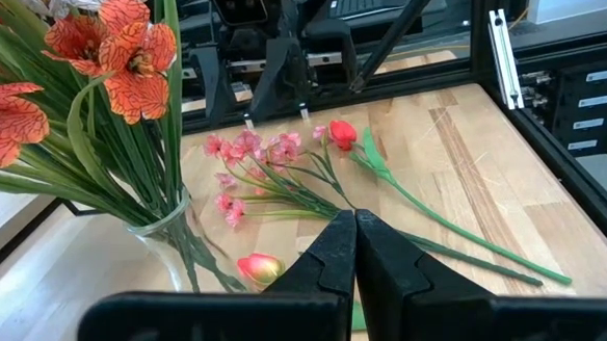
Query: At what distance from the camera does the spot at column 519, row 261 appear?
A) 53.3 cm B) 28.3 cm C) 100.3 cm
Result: B) 28.3 cm
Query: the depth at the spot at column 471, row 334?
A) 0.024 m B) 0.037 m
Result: B) 0.037 m
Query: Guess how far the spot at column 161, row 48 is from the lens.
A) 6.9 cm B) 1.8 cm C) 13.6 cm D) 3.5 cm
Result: C) 13.6 cm
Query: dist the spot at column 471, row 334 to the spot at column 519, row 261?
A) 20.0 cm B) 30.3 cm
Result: B) 30.3 cm
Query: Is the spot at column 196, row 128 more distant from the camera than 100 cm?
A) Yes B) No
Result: B) No
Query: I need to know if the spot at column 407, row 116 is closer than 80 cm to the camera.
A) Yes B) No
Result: A) Yes
